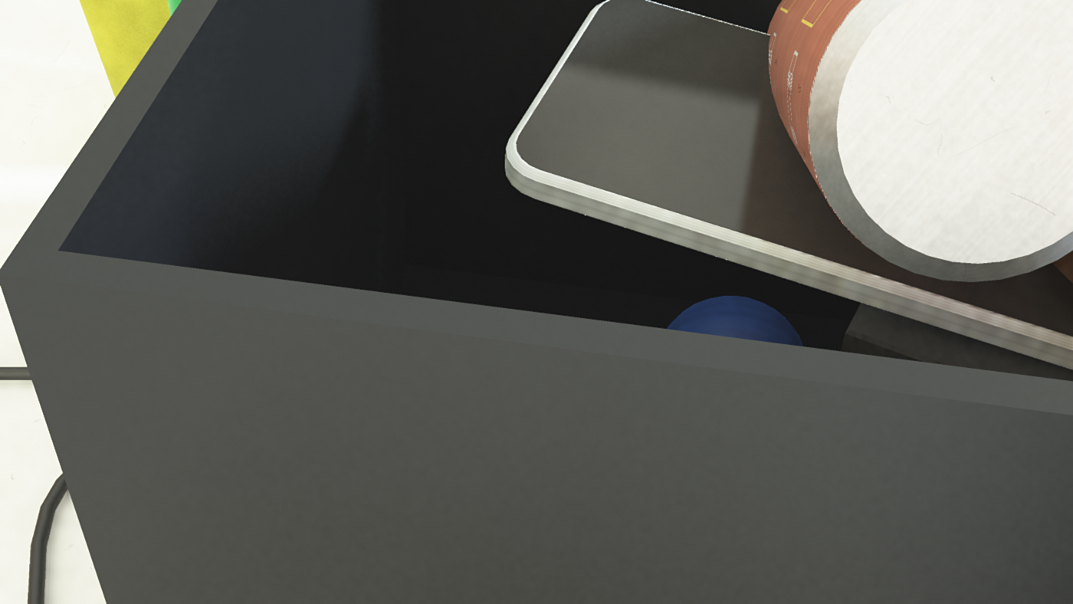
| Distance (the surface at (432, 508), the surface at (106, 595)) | 69mm |
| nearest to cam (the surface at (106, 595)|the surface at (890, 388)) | the surface at (890, 388) |
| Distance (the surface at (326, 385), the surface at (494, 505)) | 32mm |
